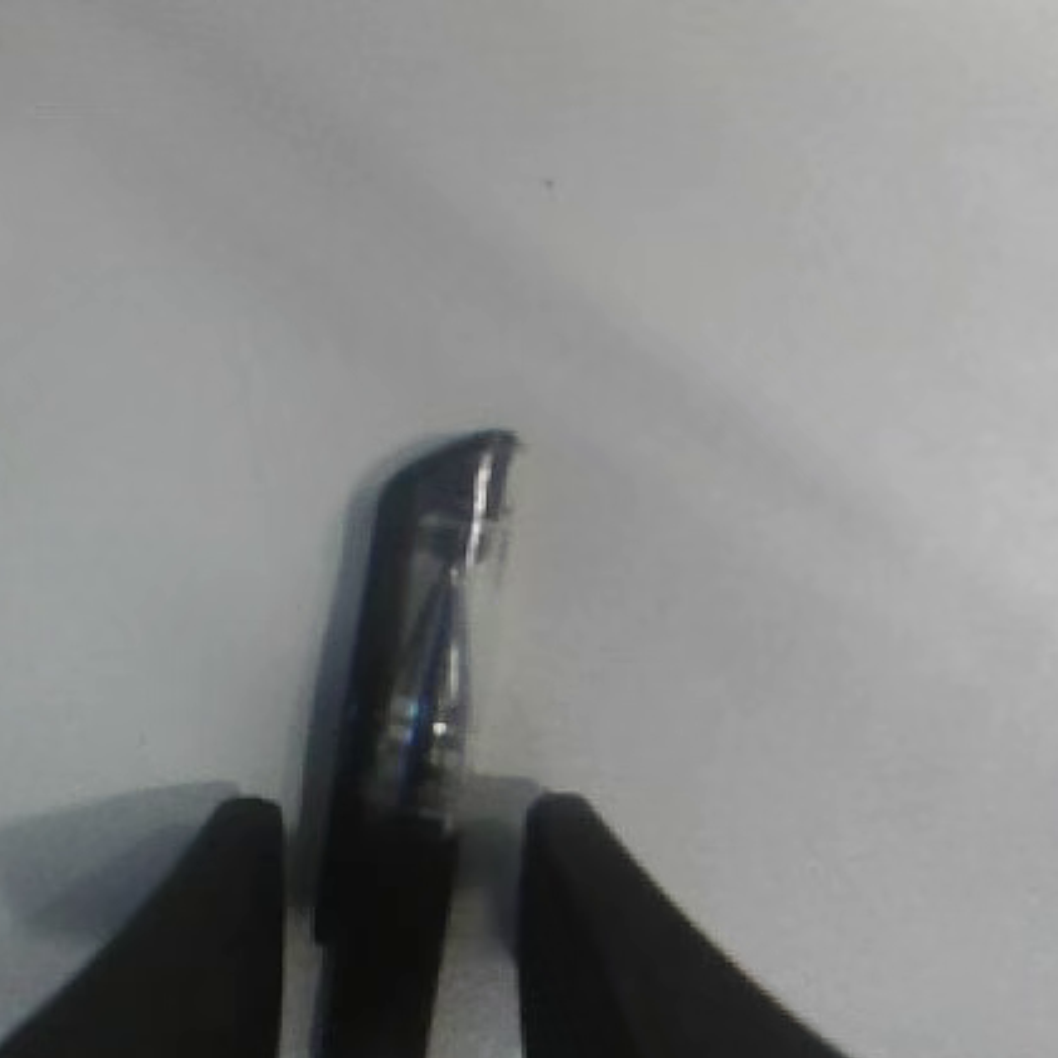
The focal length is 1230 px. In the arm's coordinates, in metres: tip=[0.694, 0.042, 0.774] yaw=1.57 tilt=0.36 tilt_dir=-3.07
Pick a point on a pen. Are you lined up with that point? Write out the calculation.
Pen: pixel (416, 759)
Where the gripper would land: (402, 889)
Offset right in the image ≈ 0.001 m
Offset up in the image ≈ 0.013 m
Image right, in the arm's axes = (cos(yaw), sin(yaw)) = (cos(1.57), sin(1.57)) = (0.001, 1.000)
Image up, in the arm's axes = (-sin(yaw), cos(yaw)) = (-1.000, 0.001)
Move = offset right × image right + offset up × image up = 0.001 × (0.001, 1.000) + 0.013 × (-1.000, 0.001) = (-0.013, 0.001) m
Target = tip + move = (0.694, 0.042) + (-0.013, 0.001) = (0.681, 0.043) m
Length of the move = √((-0.013)² + 0.001²) = 0.013 m
Lined up (within 0.02 m)? 0.013 < 0.02, so yes
